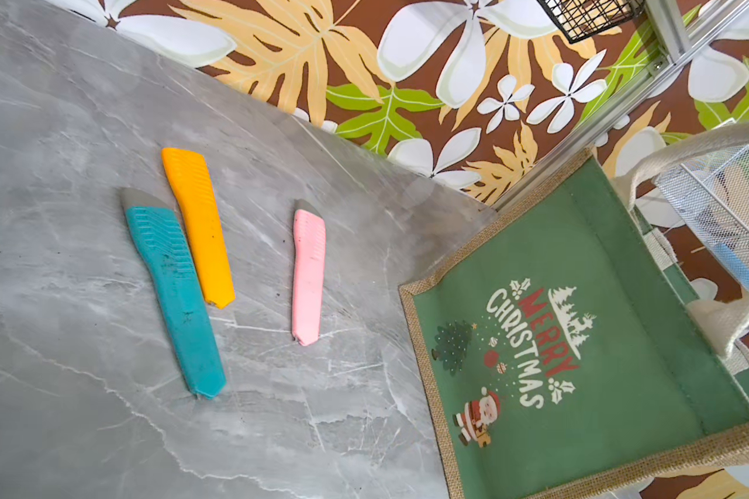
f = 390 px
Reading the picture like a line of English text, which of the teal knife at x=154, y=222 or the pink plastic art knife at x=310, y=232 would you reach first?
the teal knife
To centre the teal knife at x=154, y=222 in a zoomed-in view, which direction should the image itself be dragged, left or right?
right
